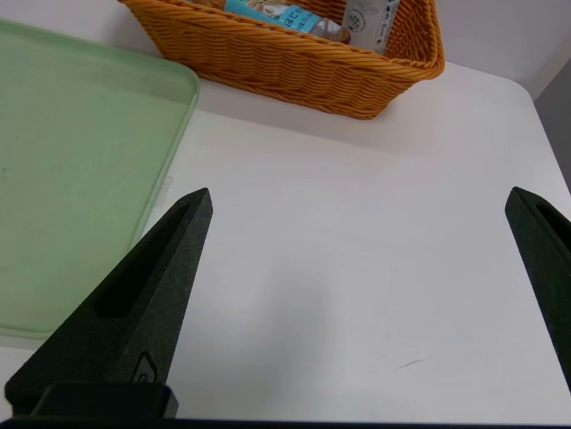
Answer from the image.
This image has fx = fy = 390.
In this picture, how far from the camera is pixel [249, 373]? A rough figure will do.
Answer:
about 24 centimeters
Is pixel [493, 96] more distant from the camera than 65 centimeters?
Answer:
nope
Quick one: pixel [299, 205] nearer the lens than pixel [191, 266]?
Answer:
nope
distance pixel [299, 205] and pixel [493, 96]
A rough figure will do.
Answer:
about 33 centimeters
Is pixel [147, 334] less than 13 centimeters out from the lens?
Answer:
yep
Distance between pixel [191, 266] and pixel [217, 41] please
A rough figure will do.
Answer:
about 28 centimeters
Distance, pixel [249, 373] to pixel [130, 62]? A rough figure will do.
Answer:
about 30 centimeters
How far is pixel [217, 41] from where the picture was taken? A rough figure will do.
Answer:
about 34 centimeters
